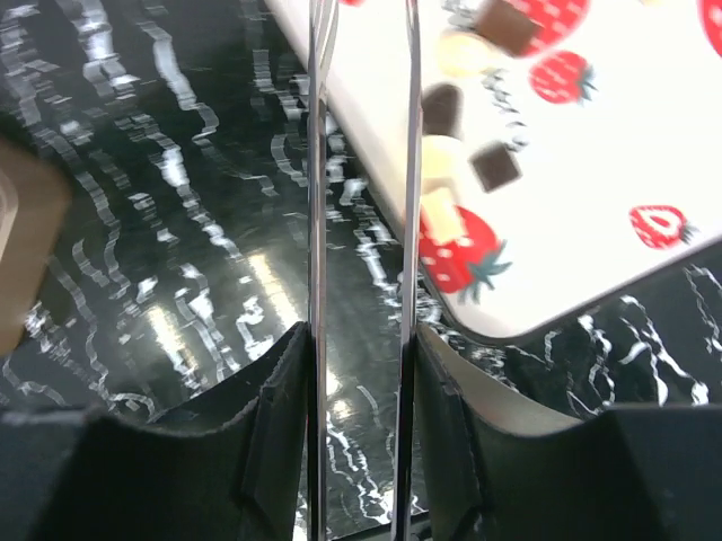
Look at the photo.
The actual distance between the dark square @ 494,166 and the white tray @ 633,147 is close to nine centimetres.
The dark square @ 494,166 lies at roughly thirty centimetres from the camera.
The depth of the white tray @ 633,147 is twenty-nine centimetres.
